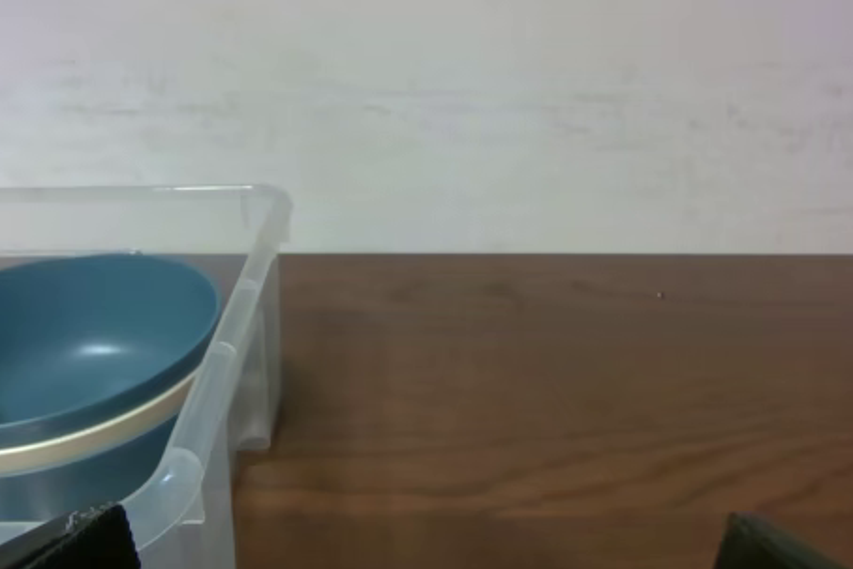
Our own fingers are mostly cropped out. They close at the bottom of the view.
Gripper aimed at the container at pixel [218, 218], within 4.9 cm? No.
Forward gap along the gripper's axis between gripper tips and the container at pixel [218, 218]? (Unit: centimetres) Something like 29.5 cm.
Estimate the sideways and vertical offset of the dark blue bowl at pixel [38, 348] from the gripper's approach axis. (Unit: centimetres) Move 22.3 cm left and 8.3 cm down.
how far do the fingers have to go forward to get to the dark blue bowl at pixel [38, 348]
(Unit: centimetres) 24.7 cm.
